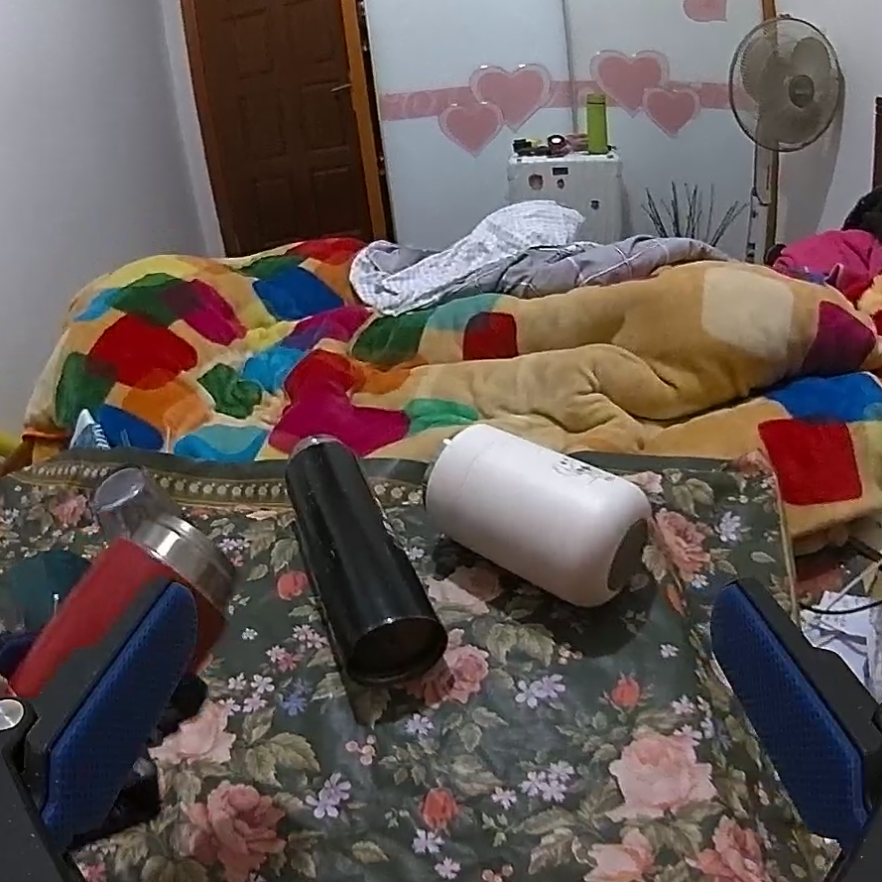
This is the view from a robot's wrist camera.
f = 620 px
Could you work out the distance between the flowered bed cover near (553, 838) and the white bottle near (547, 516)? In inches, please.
7.1 inches
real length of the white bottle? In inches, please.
5.7 inches
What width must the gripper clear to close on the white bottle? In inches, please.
3.1 inches
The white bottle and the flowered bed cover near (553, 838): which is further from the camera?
the white bottle
